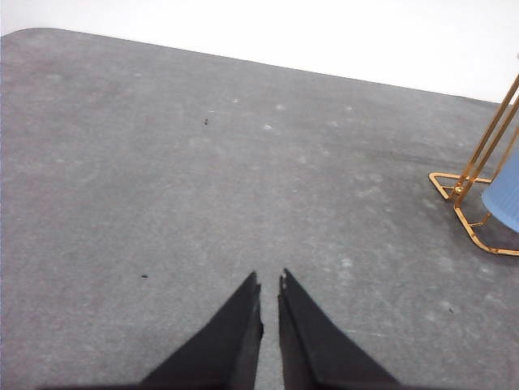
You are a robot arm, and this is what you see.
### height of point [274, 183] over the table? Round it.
around 0 centimeters

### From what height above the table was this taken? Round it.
around 20 centimeters

